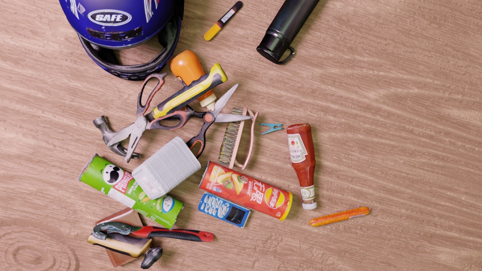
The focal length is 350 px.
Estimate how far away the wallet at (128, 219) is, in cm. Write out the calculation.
Edges: (114, 212), (134, 260)
Physical size across the view: about 12.2 cm
Apparent size = sqrt((134 - 114)^2 + (260 - 212)^2) = 52 px
Distance = focal length * physical size / apparent size = 350 * 12.2 / 52 = 82.1 cm
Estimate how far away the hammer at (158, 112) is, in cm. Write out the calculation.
Edges: (104, 142), (221, 67)
Physical size across the view: about 30.8 cm
Apparent size = sqrt((221 - 104)^2 + (142 - 67)^2) = 139 px
Distance = focal length * physical size / apparent size = 350 * 30.8 / 139 = 77.6 cm
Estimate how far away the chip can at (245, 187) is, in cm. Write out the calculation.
Edges: (203, 174), (290, 208)
Physical size across the view: about 22.0 cm
Apparent size = sqrt((290 - 203)^2 + (208 - 174)^2) = 93 px
Distance = focal length * physical size / apparent size = 350 * 22.0 / 93 = 82.8 cm
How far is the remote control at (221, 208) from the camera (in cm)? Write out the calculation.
Edges: (200, 200), (247, 219)
Physical size across the view: about 12.4 cm
Apparent size = sqrt((247 - 200)^2 + (219 - 200)^2) = 51 px
Distance = focal length * physical size / apparent size = 350 * 12.4 / 51 = 85.1 cm
